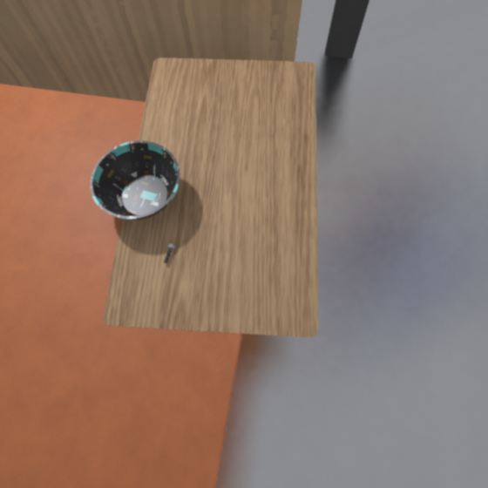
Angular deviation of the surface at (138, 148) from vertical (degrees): 20
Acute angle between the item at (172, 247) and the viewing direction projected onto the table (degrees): 19
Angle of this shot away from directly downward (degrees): 21
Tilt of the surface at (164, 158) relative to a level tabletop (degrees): 67
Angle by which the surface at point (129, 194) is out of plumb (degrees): 90
